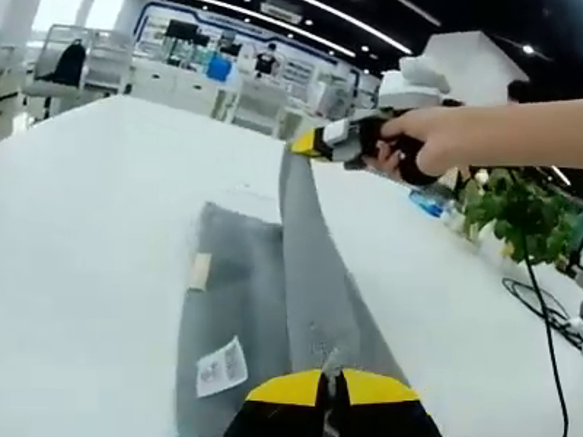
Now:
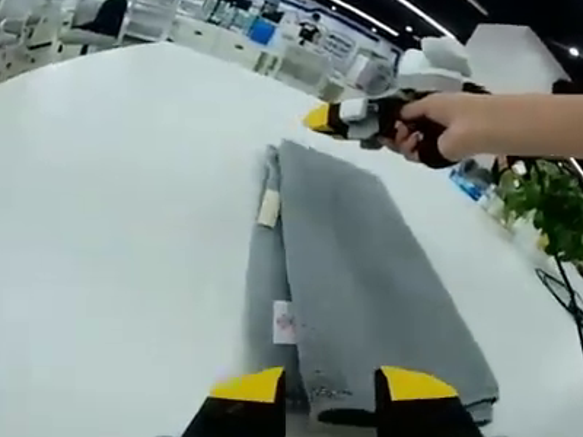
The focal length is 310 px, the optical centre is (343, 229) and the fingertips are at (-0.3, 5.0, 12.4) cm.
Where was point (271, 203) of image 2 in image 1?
[201, 265]
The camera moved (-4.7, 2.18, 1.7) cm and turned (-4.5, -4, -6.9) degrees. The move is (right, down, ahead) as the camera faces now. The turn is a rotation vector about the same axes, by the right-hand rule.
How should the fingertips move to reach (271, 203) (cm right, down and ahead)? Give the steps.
Same point in image 1: (201, 265)
Lens distortion: too large to triangulate
Depth ≈ 28.3 cm
Right of the camera ≈ -6.7 cm
Down from the camera ≈ -2.5 cm
Offset = (right, down, depth) - fingertips = (-6.7, -2.5, 28.3) - (-0.3, 5.0, 12.4) = (-6.4, -7.5, 15.9) cm
Would the fingertips close on that exact spot? no
